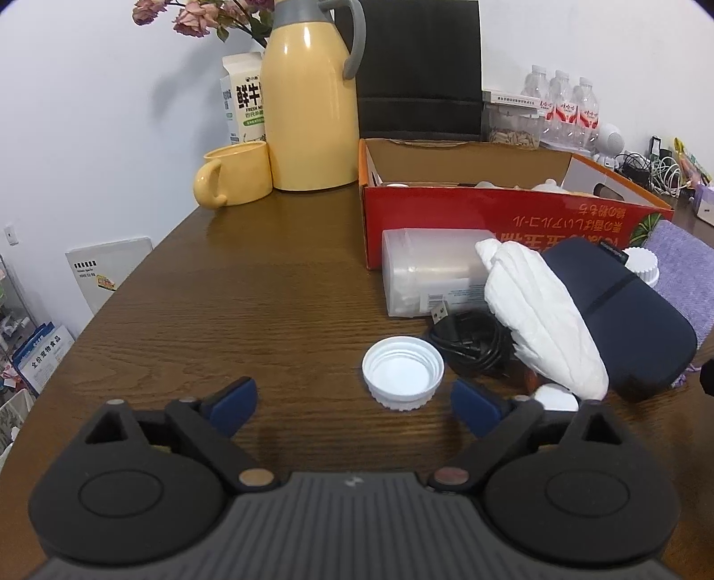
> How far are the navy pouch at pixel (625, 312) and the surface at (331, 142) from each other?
Roughly 39.6 cm
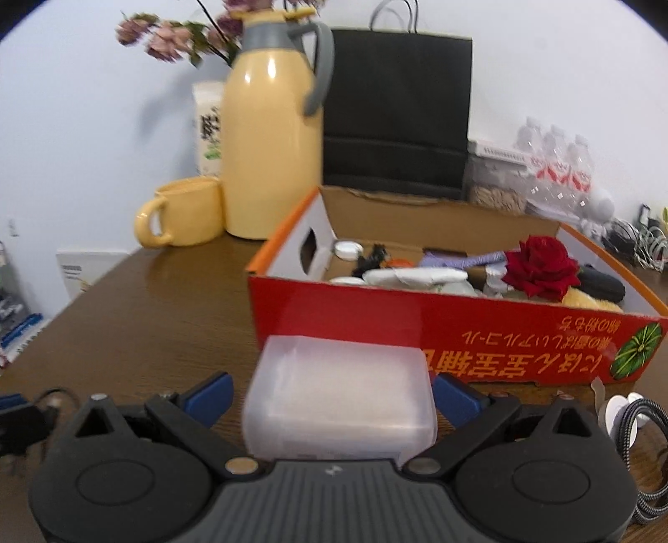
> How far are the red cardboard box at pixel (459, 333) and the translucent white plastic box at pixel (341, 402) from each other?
Roughly 7.4 cm
